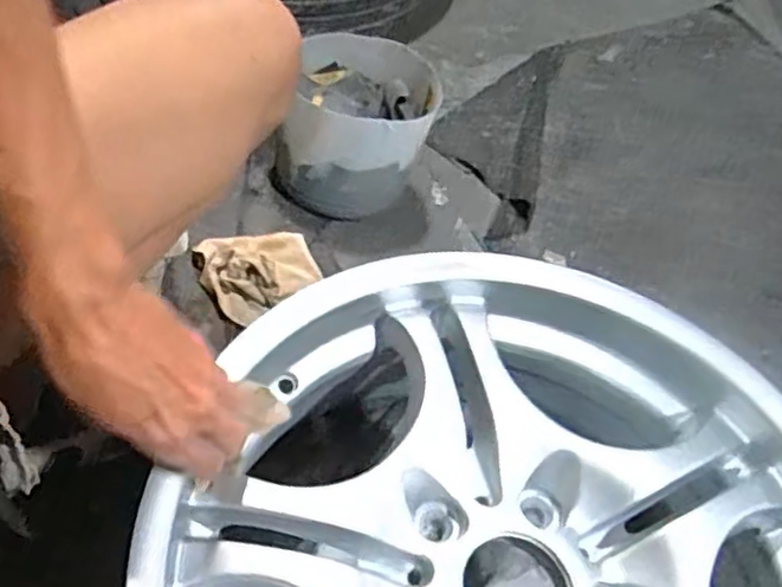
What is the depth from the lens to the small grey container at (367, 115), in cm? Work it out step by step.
Edge pixels: (381, 38), (330, 219)
Actual size across the line of sight ≈ 20.7 cm
Size in the image = √((381 − 330)² + (219 − 38)²) = 188 px
Focal length ≈ 770 px
Distance = focal length × actual size / size in the image = 770 × 20.7 / 188 = 84.8 cm
